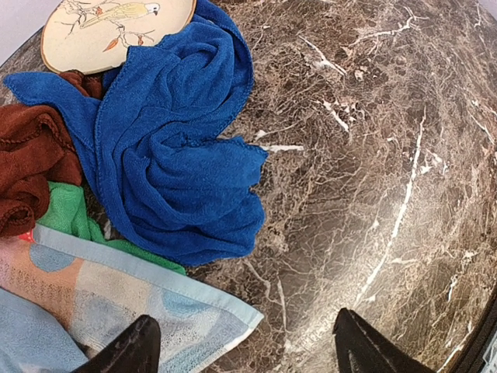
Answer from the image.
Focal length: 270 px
In the gripper frame, where vertically is the brown towel near (36, 148) compared with the gripper's line of pointing? [inches] Format: JSON Use signs: + is down.
=> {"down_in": -1.8}
In the gripper frame, where vertically is the royal blue towel near (172, 184) compared with the gripper's line of pointing? [inches] Format: JSON Positive means down.
=> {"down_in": -0.6}
how much further forward from the gripper tips to the royal blue towel near (172, 184)
[inches] Format: JSON
=> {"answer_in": 4.0}
How far in front of the end effector tip, along its axis, is the brown towel near (36, 148)? [inches] Format: JSON
=> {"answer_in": 4.2}
how far do I still have to push forward to be even with the green towel near (66, 217)
[inches] Format: JSON
=> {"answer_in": 3.7}
